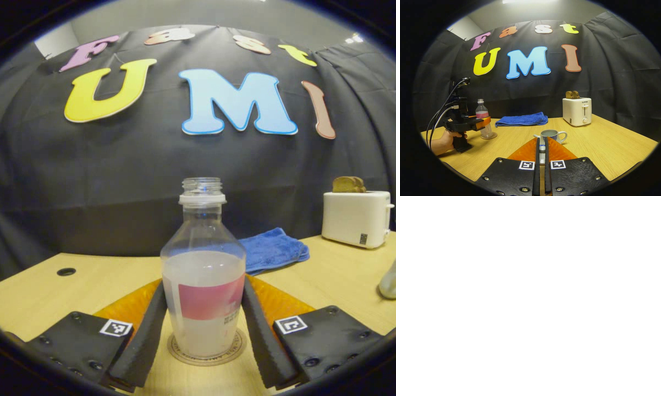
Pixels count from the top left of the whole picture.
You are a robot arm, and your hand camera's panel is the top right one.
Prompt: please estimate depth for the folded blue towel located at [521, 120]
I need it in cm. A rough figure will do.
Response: 56 cm

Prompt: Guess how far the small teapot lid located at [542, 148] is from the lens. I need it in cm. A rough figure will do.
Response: 10 cm

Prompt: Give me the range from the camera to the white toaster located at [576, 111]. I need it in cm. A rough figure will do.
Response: 39 cm

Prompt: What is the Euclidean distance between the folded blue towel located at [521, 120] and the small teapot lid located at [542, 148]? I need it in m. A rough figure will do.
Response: 0.48 m

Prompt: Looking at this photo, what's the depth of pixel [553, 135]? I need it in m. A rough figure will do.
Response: 0.25 m

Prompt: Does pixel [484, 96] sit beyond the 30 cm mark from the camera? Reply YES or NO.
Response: YES

